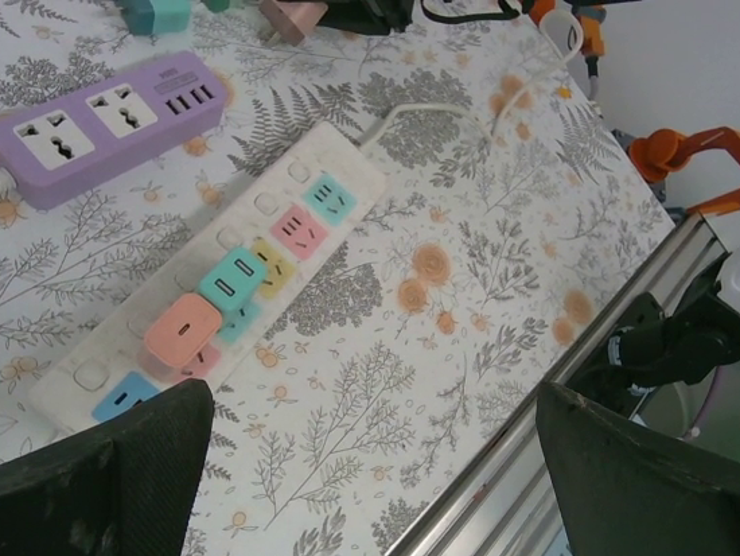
What's the remaining forward stroke to the pink plug at x=185, y=327?
A: 5.1 cm
B: 10.2 cm
C: 2.6 cm
Answer:
B
If you want to line up with the pink plug at x=185, y=327, is it a left or a right move?
A: left
B: right
Answer:
A
